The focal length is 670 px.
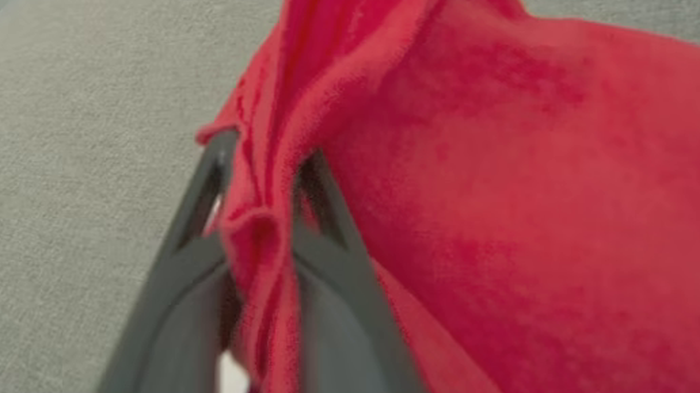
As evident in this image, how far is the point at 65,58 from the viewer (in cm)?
39.7

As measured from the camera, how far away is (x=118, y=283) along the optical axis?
0.25 meters

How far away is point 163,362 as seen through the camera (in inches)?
2.73

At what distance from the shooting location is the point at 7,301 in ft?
0.91

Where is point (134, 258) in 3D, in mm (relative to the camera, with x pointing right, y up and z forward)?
(-83, -25, 258)

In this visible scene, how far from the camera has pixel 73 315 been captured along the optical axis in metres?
0.25

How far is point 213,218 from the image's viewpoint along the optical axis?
0.09m

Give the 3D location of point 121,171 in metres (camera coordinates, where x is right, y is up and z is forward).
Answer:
(-0.103, 0.010, 0.294)

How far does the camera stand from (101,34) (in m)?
0.40

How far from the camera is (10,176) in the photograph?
0.33 meters

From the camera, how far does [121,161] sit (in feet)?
0.98

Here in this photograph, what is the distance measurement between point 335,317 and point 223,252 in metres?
0.02

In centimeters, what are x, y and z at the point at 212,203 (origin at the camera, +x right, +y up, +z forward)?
(-1.9, -0.1, 9.0)

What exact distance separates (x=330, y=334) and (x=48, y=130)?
322 mm
